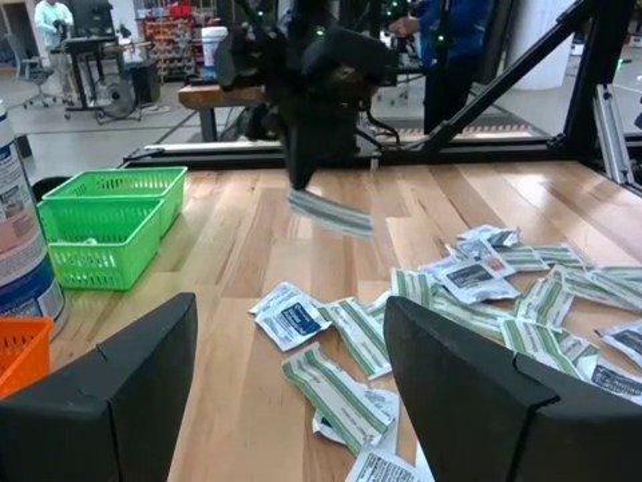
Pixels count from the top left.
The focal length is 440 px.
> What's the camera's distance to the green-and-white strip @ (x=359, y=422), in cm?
Its depth is about 27 cm.
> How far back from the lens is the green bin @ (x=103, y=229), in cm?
It's 53 cm away.
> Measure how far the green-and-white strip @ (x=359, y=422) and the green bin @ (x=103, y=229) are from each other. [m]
Roughly 0.38 m.
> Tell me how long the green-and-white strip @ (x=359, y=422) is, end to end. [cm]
close to 9 cm
